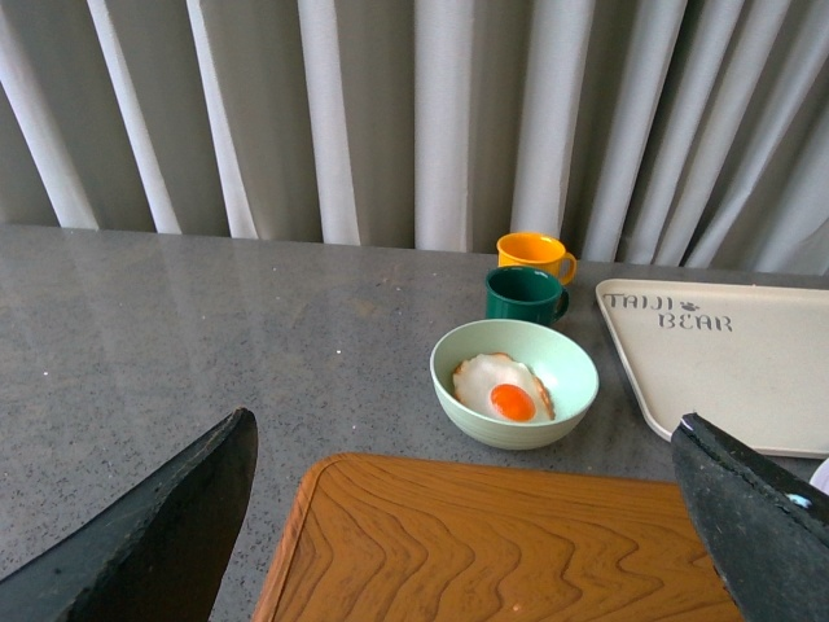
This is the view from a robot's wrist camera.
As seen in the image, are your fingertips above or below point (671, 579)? above
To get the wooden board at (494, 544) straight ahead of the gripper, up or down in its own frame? down
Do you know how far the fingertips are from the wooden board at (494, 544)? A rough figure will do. ~10 inches
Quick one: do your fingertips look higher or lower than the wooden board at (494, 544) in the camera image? higher
